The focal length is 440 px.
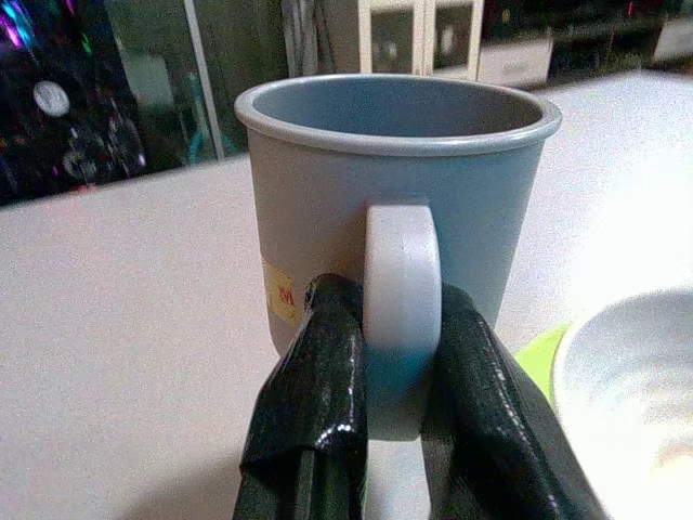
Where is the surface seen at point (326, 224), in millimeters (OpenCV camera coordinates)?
(-5, -8, 100)

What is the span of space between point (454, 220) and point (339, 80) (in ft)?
0.271

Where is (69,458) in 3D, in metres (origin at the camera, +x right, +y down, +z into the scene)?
(-0.141, 0.100, 0.220)

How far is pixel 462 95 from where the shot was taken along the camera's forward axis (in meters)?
0.150

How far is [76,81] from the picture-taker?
78.7 centimetres

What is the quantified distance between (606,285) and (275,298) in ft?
0.901

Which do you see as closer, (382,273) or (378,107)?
(382,273)

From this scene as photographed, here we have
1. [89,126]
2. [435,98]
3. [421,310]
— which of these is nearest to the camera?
[421,310]

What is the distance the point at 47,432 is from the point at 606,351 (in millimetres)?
281

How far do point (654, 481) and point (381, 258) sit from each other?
0.595ft

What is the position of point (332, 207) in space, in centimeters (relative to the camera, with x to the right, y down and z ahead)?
(-0.4, -1.1, 9.6)

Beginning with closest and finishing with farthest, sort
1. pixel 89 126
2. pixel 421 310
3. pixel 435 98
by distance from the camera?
pixel 421 310
pixel 435 98
pixel 89 126

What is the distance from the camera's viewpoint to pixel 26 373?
0.892ft

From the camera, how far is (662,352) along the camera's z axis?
0.191 meters

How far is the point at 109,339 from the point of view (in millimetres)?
294

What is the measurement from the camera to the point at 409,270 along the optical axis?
0.070 metres

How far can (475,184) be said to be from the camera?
0.094 m

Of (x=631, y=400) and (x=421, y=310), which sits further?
(x=631, y=400)

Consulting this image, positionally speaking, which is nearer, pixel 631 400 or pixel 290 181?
pixel 290 181

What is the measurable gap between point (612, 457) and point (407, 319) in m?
0.163

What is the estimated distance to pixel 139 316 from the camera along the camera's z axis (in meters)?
0.312

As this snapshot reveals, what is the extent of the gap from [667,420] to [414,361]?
0.175 m

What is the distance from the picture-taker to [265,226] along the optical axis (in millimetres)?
121
